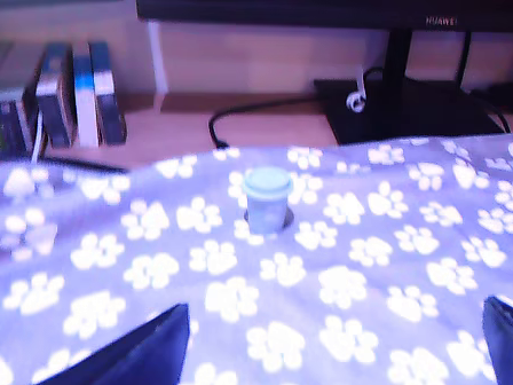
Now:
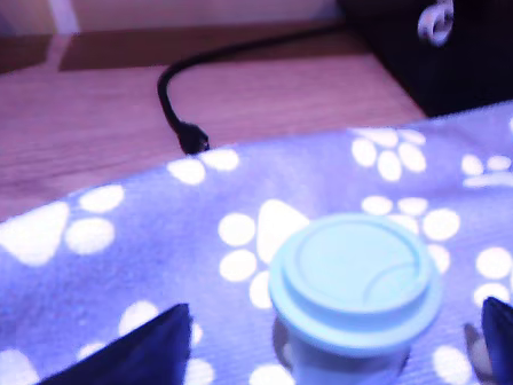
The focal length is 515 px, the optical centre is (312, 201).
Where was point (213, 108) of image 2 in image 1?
[235, 135]
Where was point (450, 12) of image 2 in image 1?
[363, 96]
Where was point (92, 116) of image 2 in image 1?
[177, 135]
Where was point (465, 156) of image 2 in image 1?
[339, 162]
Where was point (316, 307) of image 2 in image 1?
[252, 186]
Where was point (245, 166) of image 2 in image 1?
[242, 156]
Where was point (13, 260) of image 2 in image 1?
[160, 175]
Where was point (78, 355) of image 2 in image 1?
[177, 210]
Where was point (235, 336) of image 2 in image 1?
[231, 212]
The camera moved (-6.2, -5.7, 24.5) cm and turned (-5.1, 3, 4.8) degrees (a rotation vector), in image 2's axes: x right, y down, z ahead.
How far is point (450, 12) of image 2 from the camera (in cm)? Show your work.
Same point in image 1: (363, 96)
Lens distortion: small
Without the rotation = (363, 96) rotated by (5.1, -3, -4.8) degrees = (326, 45)
Shift in x = 326 - 450 = -124 px
Pixels from centre = 326 - 312 = 14 px
Depth = (focal length * move right - pixels from centre * move ahead) / shift = (515 * (-6.2) - 14 * 24.5) / (-124) = (-3193 - 343) / (-124) = -3536 / (-124) = 28.5 cm
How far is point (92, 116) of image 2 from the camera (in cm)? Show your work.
Same point in image 1: (177, 135)
Lens distortion: small
Without the rotation = (177, 135) rotated by (5.1, -3, -4.8) degrees = (138, 99)
Shift in x = 138 - 92 = 46 px
Pixels from centre = 138 - 312 = -174 px
Depth = (focal length * move right - pixels from centre * move ahead) / shift = (515 * (-6.2) - (-174) * 24.5) / 46 = (-3193 - (-4263)) / 46 = 1070 / 46 = 23.3 cm
